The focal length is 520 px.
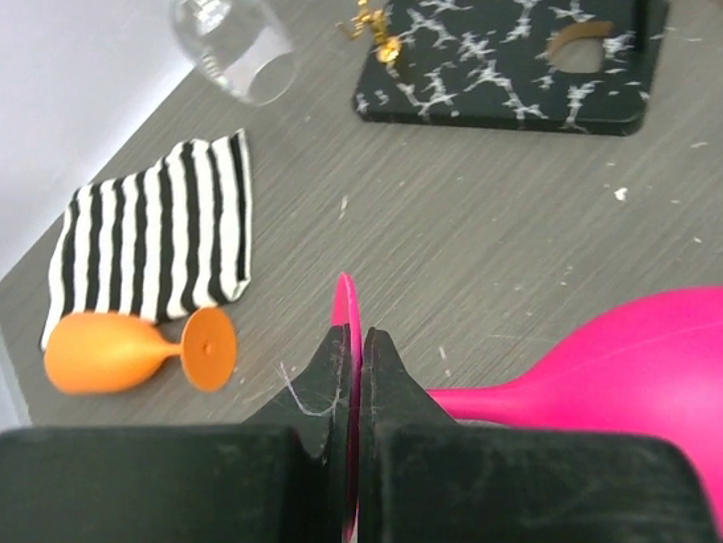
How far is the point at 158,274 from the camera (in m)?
0.564

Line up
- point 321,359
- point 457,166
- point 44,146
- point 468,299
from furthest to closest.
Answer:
point 44,146
point 457,166
point 468,299
point 321,359

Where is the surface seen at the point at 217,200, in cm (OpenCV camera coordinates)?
(-15.4, -7.6, 55.7)

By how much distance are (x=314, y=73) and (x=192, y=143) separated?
16.4 cm

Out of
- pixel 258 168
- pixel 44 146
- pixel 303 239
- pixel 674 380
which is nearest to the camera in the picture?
pixel 674 380

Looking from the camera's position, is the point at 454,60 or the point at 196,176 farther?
the point at 196,176

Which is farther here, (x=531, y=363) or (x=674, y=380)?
(x=531, y=363)

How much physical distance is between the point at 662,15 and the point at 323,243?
0.340 m

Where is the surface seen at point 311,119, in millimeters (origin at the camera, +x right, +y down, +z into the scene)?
(-53, -162, 555)

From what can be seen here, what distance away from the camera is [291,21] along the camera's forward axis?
24.41 inches

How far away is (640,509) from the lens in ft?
0.102

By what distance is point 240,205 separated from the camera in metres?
0.543

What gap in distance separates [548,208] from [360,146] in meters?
0.195

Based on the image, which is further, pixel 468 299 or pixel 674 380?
pixel 468 299

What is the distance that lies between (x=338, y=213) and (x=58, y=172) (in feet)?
1.371

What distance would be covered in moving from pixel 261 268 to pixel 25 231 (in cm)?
40.0

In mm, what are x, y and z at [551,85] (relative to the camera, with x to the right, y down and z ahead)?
(158, -155, 430)

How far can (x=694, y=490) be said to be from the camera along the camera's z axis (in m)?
0.032

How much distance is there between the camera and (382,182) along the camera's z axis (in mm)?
492

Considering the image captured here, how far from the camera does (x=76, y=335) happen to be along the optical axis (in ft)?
1.598

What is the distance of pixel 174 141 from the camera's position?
640 mm

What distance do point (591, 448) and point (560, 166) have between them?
430 mm

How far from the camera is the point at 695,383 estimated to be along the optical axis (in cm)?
13.7
